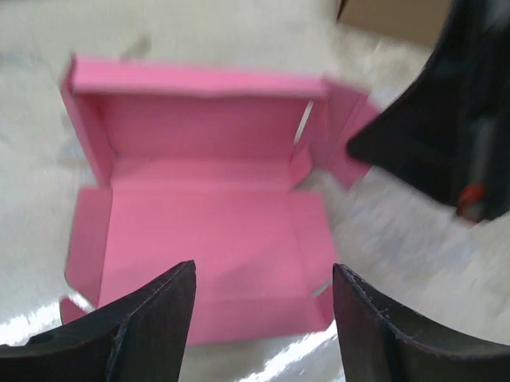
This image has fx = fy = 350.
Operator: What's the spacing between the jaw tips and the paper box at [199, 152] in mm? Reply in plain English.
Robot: Distance from the fingertips to the paper box at [199, 152]: 114 mm.
